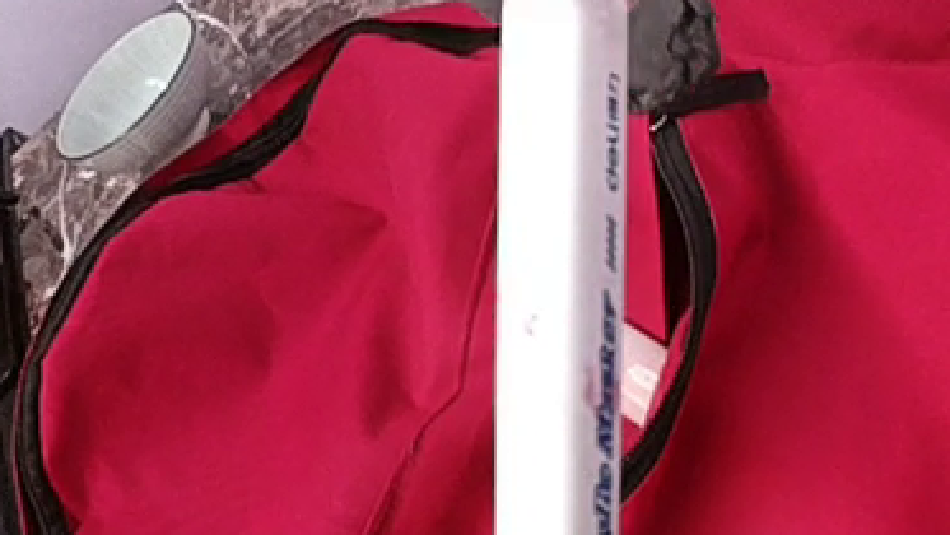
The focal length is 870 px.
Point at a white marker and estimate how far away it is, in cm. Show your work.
Position in the image: (561, 363)
Endpoints: (496, 467), (621, 467)
Size in the image = 621 − 496 = 125 px
True size ≈ 1.2 cm
Depth = focal length × true size ÷ size in the image = 870 × 1.2 ÷ 125 = 8.4 cm
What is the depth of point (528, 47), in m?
0.08
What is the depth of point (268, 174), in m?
0.37
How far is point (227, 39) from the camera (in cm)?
53.1
